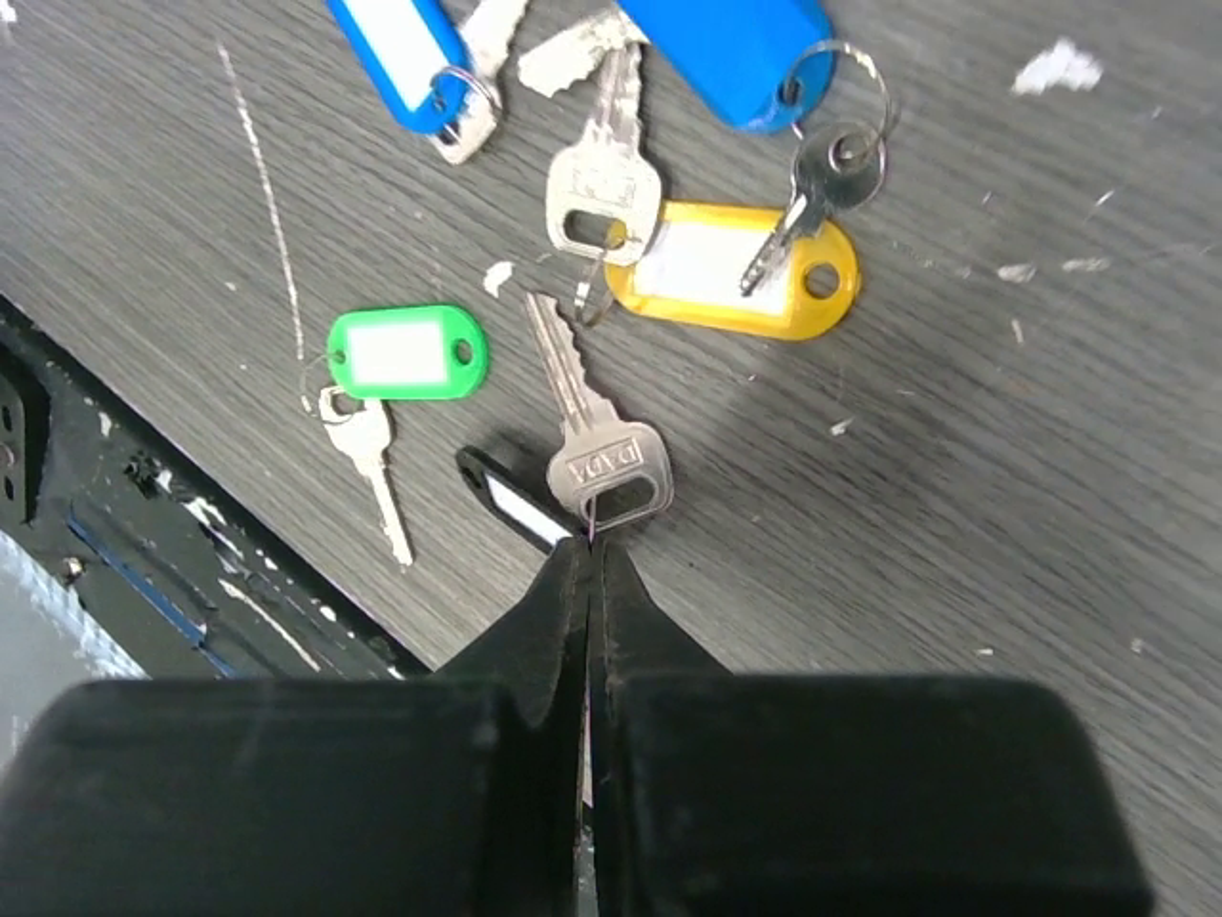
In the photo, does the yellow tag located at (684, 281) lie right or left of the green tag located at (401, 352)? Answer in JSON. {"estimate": "right"}
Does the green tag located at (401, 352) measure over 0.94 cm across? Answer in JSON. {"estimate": true}
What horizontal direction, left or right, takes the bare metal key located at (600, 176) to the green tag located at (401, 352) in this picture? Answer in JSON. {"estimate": "left"}
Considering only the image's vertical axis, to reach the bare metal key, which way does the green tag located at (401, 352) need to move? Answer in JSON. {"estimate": "up"}
